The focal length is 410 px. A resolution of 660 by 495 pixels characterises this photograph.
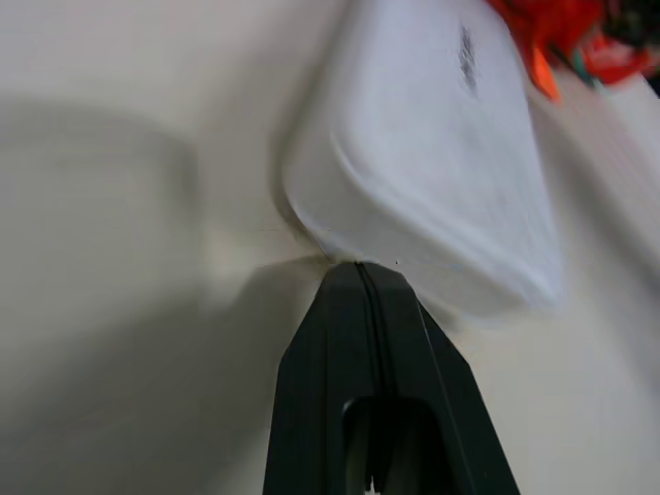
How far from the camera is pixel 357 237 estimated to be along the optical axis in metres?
0.095

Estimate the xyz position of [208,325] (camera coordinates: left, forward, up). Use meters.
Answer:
(0.026, 0.086, -0.016)

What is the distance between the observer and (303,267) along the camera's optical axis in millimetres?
105

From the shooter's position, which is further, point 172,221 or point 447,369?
point 172,221

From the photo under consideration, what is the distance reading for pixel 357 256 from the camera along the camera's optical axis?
0.099 meters

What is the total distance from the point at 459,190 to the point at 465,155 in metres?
0.016

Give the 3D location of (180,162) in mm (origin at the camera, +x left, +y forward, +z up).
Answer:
(35, 97, 21)

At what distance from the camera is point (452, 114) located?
0.124 meters

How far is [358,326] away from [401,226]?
0.033 metres

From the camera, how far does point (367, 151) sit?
0.090 metres

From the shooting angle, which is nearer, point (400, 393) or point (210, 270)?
point (400, 393)

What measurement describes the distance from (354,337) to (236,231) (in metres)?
0.047

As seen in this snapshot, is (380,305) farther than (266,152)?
No

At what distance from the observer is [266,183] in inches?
4.28

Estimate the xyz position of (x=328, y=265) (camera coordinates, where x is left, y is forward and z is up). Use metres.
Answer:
(0.000, 0.108, -0.004)

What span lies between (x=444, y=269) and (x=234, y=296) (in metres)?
0.051

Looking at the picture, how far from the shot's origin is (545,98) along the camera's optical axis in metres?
0.314

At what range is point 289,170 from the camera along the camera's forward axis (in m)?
0.099

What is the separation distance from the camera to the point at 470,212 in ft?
0.346

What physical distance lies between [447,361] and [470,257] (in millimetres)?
42

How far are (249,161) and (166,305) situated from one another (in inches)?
1.75
